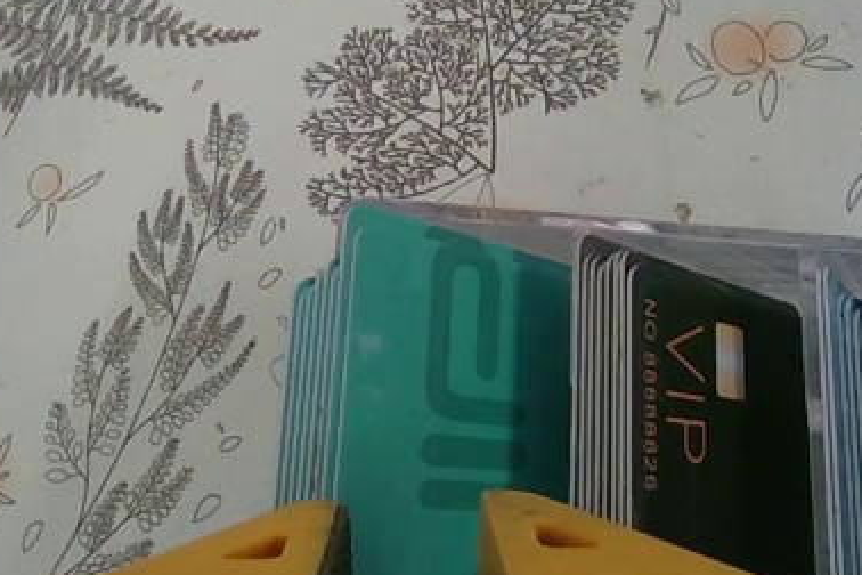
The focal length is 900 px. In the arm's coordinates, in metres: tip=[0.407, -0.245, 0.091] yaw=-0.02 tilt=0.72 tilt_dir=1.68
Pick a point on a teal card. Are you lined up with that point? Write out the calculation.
Teal card: at (427, 416)
Spot straight below the gripper: (433, 527)
Offset right in the image ~ 0.000 m
Offset up in the image ~ 0.014 m
Image right, in the arm's axes = (cos(yaw), sin(yaw)) = (cos(-0.02), sin(-0.02)) = (1.000, -0.020)
Image up, in the arm's axes = (-sin(yaw), cos(yaw)) = (0.020, 1.000)
Move = offset right * image right + offset up * image up = 0.000 * (1.000, -0.020) + 0.014 * (0.020, 1.000) = (0.000, 0.014) m
New position = tip + move = (0.407, -0.245) + (0.000, 0.014) = (0.407, -0.231) m
Length of the move = sqrt(0.000**2 + 0.014**2) = 0.014 m
Lined up (within 0.02 m)? 0.014 < 0.02, so yes
